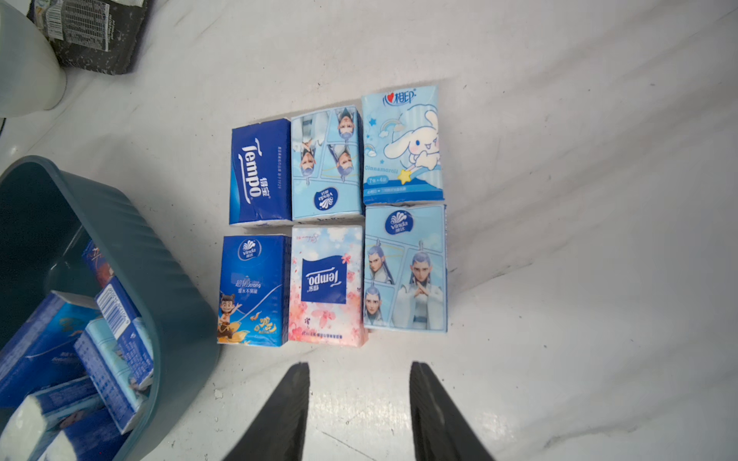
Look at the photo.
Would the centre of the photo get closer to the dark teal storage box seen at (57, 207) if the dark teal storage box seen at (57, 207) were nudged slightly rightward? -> Yes
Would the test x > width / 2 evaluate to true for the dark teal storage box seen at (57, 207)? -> No
